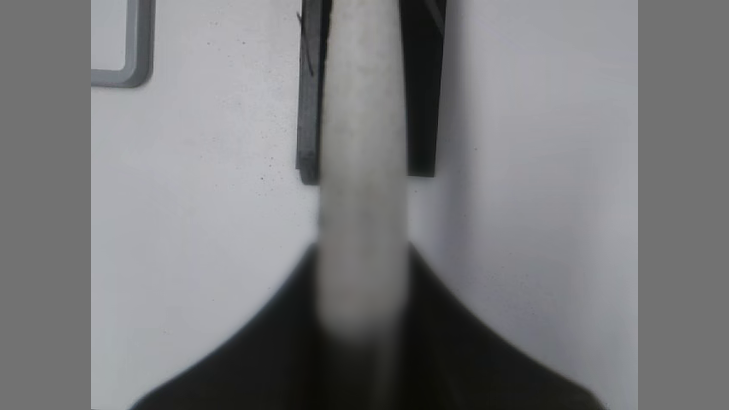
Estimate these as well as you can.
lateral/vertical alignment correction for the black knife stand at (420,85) 0.034 m to the right, 0.030 m up.
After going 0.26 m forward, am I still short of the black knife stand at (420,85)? Nope.
